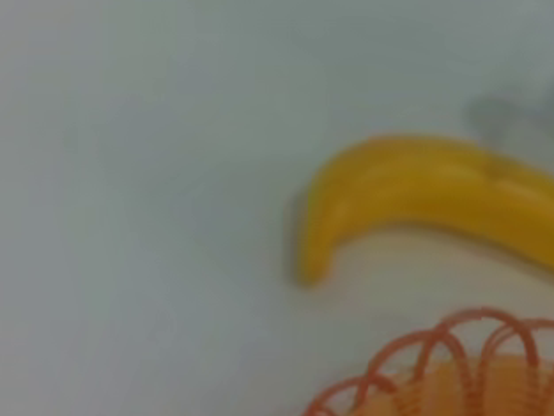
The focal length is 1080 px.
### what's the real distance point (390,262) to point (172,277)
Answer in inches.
My estimate is 4 inches.

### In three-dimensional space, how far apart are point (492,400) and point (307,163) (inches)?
Close to 6 inches.

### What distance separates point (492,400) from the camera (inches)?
About 15 inches.

